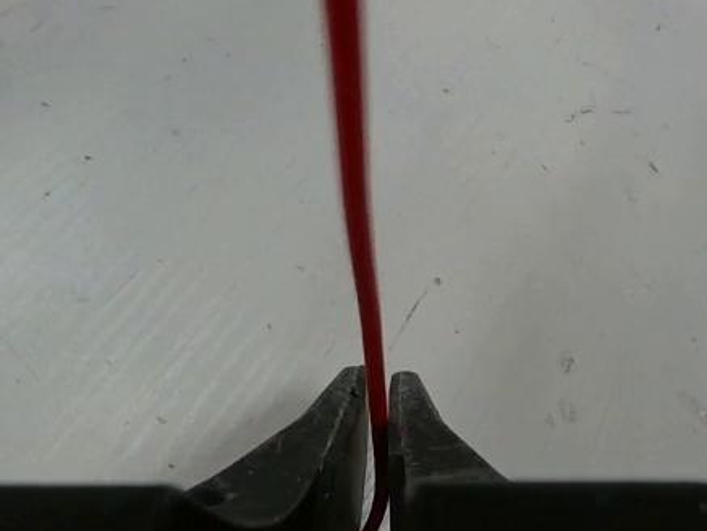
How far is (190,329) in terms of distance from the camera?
157 millimetres

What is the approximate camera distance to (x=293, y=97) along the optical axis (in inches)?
7.79

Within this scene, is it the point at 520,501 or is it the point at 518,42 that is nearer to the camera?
the point at 520,501

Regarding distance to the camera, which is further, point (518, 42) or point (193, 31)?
point (518, 42)

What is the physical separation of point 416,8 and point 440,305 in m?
0.115

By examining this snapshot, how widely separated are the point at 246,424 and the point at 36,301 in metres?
0.055

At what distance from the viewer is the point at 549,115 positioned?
0.234 meters

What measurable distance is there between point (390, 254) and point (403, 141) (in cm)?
4.1

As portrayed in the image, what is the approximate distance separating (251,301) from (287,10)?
0.102 meters

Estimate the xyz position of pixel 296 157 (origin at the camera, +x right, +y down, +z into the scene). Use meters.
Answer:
(-0.016, -0.031, 0.189)

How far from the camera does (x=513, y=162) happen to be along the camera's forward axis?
21.8 cm

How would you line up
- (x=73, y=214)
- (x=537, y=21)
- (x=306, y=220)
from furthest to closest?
1. (x=537, y=21)
2. (x=306, y=220)
3. (x=73, y=214)

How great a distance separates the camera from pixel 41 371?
5.60 inches

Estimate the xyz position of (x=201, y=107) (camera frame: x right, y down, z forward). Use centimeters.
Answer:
(-4.2, -4.4, 18.5)

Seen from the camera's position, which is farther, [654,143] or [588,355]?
[654,143]

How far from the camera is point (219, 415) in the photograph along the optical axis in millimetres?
150

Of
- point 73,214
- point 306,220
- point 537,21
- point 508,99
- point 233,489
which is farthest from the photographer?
point 537,21

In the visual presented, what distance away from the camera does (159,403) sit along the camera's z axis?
0.482 ft

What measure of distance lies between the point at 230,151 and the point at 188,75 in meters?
0.026

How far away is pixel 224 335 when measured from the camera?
6.26 inches

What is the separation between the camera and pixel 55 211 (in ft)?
0.521

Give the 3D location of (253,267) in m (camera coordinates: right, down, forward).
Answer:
(-0.026, 0.001, 0.169)

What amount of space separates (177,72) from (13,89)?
42 mm
